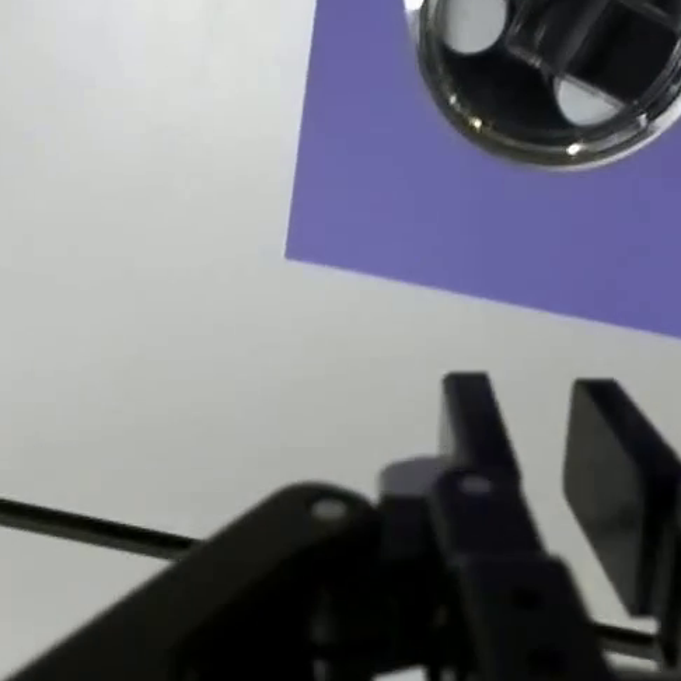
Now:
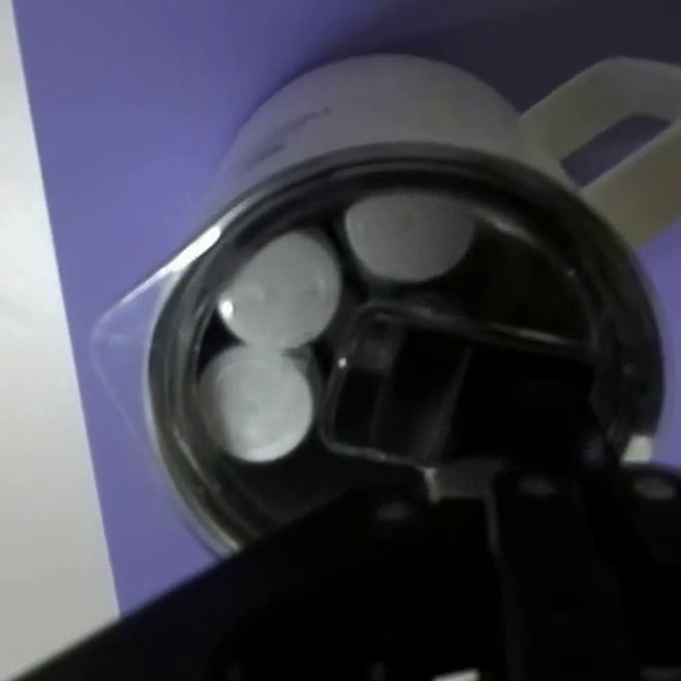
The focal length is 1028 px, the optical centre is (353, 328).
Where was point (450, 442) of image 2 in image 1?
[582, 58]
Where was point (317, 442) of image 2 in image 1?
[502, 46]
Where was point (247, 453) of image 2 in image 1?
[456, 46]
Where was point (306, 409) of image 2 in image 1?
[500, 24]
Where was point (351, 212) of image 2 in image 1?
out of view
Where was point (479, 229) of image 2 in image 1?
out of view
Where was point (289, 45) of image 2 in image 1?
out of view
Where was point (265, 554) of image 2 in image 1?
on the gripper
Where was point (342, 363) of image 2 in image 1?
out of view
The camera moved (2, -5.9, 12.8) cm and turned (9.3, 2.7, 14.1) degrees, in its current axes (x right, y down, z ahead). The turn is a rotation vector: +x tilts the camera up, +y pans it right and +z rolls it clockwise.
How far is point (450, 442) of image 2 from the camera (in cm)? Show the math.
In image 1: (582, 58)
Lens distortion: small
Without the rotation = (582, 58) rotated by (-9.3, -2.7, -14.1) degrees = (476, 191)
Parallax in y = 191 - 442 = -251 px
Pixels from centre = 191 - 328 = -137 px
Depth = (focal length * move down - pixels from centre * move ahead) / parallax = (1028 * (-5.9) - (-137) * 12.8) / (-251) = (-6065.2 - (-1753.6)) / (-251) = -4311.6 / (-251) = 17.2 cm
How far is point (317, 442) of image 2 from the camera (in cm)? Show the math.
In image 1: (502, 46)
Lens distortion: small
Without the rotation = (502, 46) rotated by (-9.3, -2.7, -14.1) degrees = (399, 198)
Parallax in y = 198 - 442 = -244 px
Pixels from centre = 198 - 328 = -130 px
Depth = (focal length * move down - pixels from centre * move ahead) / parallax = (1028 * (-5.9) - (-130) * 12.8) / (-244) = (-6065.2 - (-1664)) / (-244) = -4401.2 / (-244) = 18.0 cm
